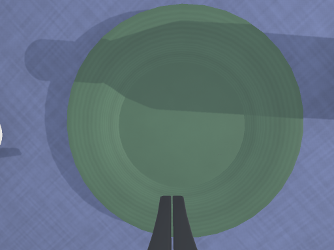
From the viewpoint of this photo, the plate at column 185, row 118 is 6.8 inches away.
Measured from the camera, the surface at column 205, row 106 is 6.7 inches away.
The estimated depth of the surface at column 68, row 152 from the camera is 7.4 inches.
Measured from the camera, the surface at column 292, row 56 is 6.5 inches away.
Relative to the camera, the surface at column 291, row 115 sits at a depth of 6.2 inches.
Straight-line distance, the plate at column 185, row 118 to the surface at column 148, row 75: 1.9 inches.
